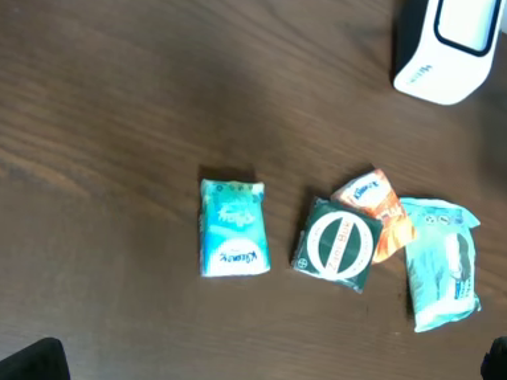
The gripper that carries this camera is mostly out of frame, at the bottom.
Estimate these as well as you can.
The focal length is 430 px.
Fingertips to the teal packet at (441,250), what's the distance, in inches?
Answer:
13.2 in
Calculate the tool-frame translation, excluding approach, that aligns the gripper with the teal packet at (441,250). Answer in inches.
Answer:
6.1 in to the right; 5.2 in down
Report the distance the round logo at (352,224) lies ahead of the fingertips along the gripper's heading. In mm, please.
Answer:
248 mm
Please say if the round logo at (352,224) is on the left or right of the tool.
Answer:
right
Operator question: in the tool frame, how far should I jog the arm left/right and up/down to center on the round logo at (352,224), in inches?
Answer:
2.6 in to the right; 3.8 in down
